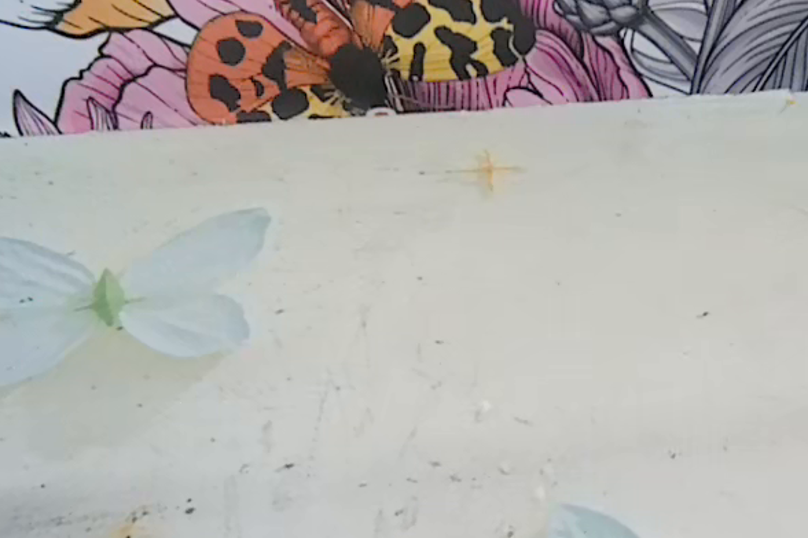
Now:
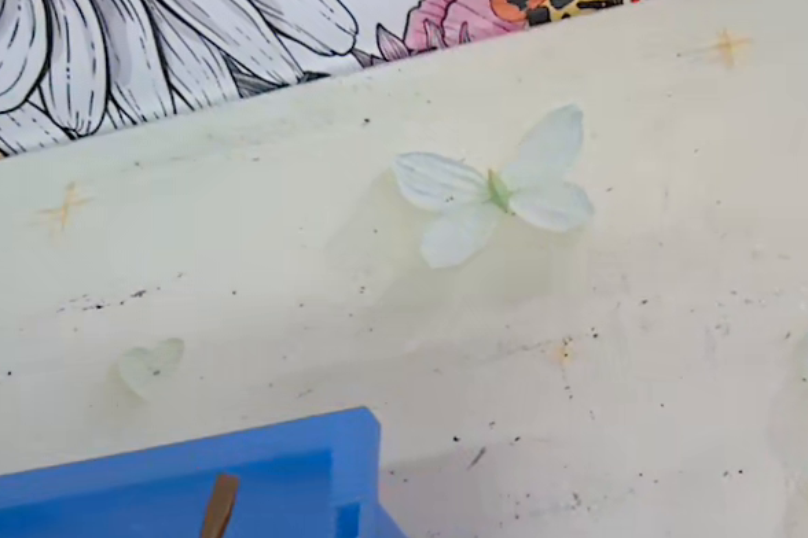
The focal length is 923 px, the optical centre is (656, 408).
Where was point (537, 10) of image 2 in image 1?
[253, 114]
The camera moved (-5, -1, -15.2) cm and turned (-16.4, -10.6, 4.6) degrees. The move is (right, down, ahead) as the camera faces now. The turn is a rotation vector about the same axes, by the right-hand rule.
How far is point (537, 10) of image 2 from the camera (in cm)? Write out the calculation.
Same point in image 1: (253, 114)
Lens distortion: small, but non-square pixels can throw off triangulation
Depth by eye ~ 54.0 cm
